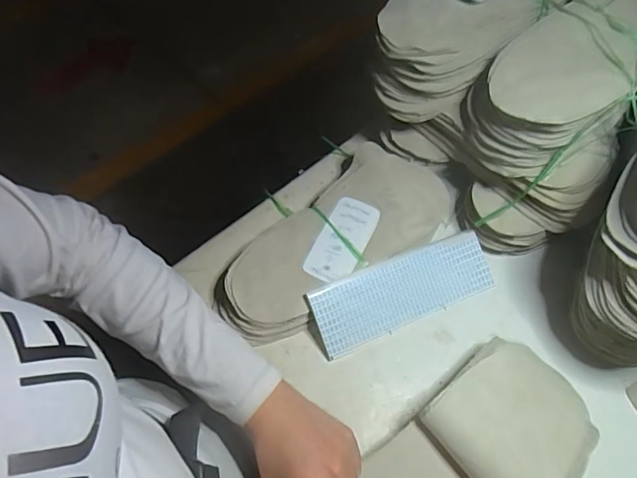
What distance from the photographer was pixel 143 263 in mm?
403

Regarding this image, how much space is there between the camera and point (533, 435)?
0.39 meters

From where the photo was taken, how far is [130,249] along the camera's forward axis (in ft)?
1.33

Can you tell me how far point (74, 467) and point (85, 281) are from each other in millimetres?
210

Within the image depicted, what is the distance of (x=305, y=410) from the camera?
388 millimetres

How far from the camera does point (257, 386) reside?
1.259 feet

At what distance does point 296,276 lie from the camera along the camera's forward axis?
502 mm

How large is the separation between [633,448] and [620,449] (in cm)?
1.3

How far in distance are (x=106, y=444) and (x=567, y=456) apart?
1.160 feet

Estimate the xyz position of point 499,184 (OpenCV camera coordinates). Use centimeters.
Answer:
(20.1, -6.1, 52.6)

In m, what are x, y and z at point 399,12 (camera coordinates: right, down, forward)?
(0.080, -0.223, 0.470)

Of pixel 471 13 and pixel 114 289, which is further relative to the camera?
pixel 471 13

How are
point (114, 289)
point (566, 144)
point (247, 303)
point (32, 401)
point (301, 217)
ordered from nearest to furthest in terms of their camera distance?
point (32, 401) < point (114, 289) < point (566, 144) < point (247, 303) < point (301, 217)

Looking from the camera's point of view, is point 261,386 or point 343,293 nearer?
point 261,386

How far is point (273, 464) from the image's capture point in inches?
14.34

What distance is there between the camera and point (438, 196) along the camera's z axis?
0.55m

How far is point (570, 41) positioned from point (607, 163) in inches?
4.79

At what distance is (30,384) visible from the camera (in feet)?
0.64

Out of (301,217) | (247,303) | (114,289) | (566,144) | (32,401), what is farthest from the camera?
(301,217)

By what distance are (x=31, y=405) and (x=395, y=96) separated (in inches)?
16.73

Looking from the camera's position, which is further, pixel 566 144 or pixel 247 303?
pixel 247 303

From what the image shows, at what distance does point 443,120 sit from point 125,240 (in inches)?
13.20

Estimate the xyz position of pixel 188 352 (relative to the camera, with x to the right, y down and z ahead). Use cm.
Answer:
(-10.4, 9.1, 38.7)
